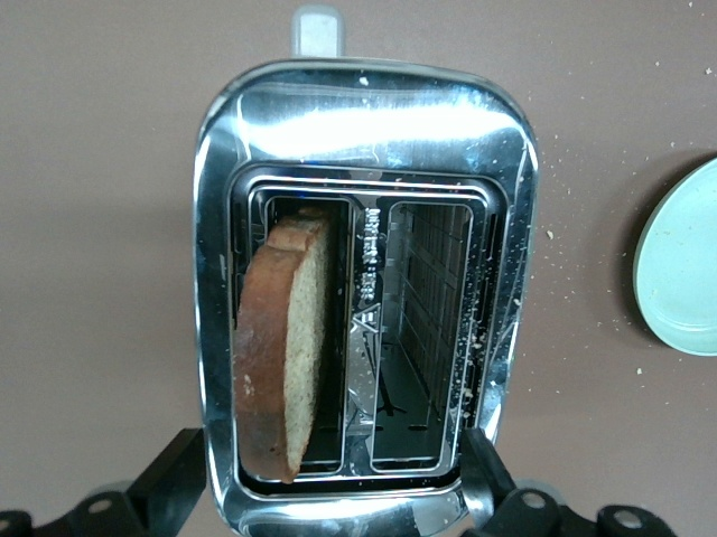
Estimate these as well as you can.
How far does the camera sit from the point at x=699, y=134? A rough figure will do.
38 cm
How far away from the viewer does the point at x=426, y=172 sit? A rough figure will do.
18 cm
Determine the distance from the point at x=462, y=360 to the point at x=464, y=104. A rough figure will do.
11 cm
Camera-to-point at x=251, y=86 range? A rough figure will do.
16 cm
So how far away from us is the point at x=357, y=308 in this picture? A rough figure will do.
19 cm
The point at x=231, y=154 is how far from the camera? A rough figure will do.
17 cm
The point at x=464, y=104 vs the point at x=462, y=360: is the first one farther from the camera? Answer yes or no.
no
